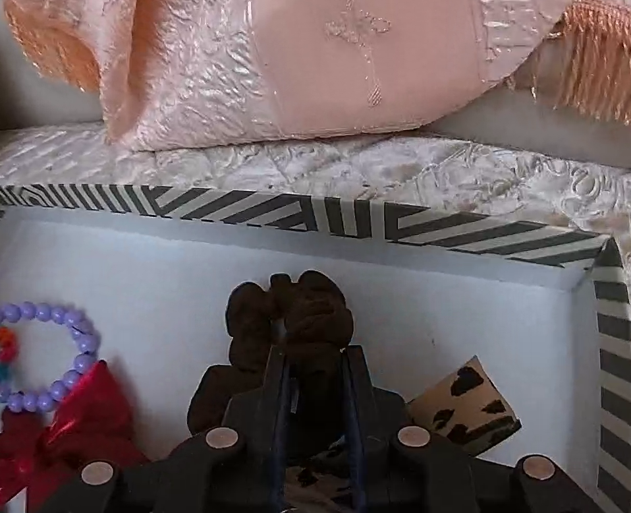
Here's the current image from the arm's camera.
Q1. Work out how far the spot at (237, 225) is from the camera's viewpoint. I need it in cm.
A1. 16.5 centimeters

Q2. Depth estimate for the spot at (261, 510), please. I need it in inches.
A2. 2.5 inches

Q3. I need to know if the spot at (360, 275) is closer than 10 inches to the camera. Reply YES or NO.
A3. YES

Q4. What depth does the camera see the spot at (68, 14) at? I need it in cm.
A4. 18.5 centimeters

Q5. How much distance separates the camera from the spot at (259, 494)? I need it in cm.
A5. 6.5 centimeters

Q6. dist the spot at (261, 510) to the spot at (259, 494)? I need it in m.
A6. 0.003 meters

